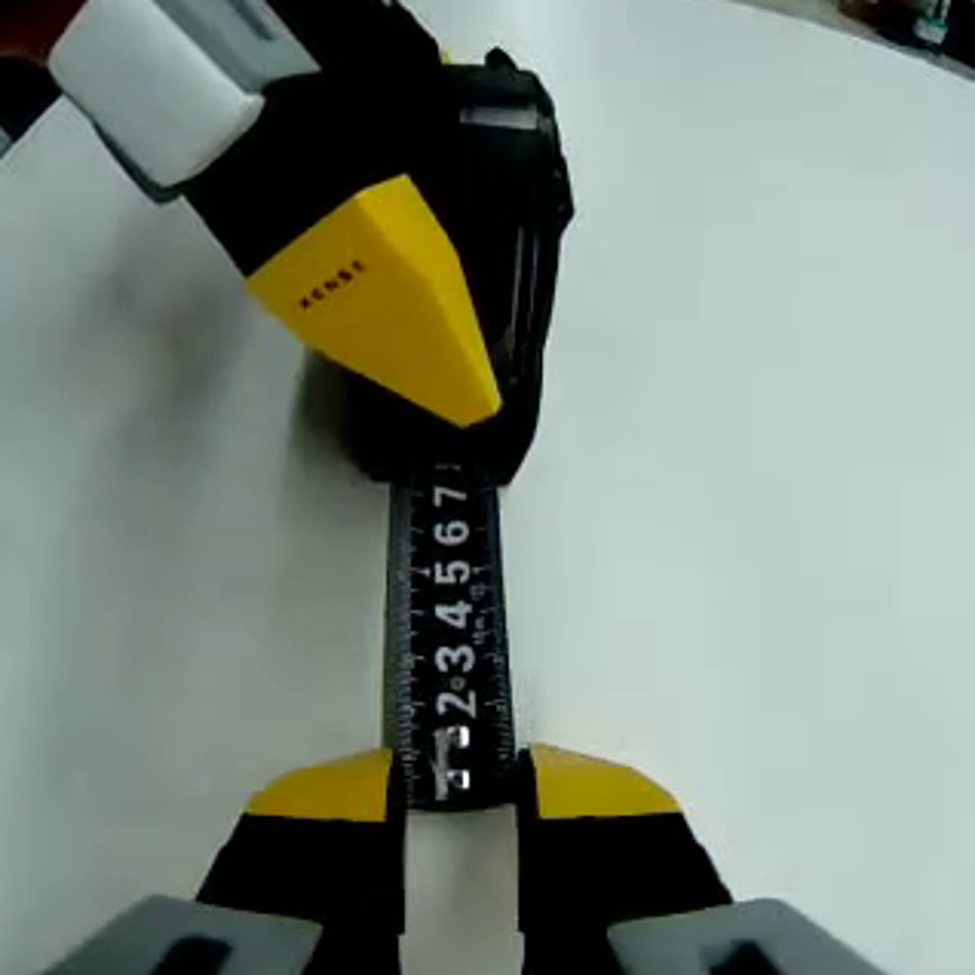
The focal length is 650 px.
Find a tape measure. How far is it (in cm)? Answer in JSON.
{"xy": [449, 691], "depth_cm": 12.0}
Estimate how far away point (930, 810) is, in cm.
11.6
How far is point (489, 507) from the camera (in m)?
0.149
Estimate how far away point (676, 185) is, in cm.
25.3
